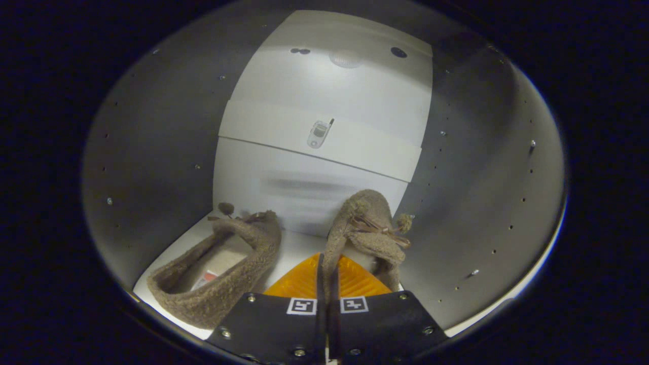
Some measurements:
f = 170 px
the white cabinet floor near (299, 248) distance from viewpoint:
0.256 metres
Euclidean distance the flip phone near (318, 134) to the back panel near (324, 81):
0.111 metres
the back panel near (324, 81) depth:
0.221 metres
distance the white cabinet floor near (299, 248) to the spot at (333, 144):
0.203 metres
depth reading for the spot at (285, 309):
0.056 metres
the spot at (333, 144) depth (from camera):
0.254 metres
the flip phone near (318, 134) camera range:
0.248 metres
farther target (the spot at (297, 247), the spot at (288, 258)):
the spot at (297, 247)
